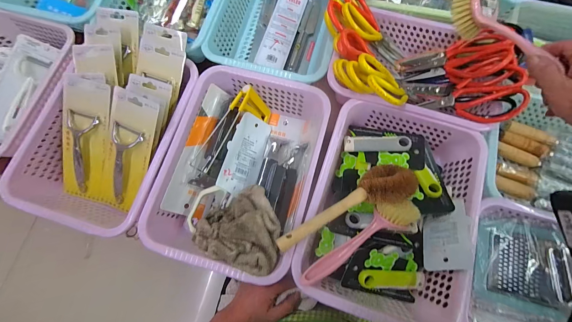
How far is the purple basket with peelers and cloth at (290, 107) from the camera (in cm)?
45.3
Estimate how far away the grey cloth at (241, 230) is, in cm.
39.7
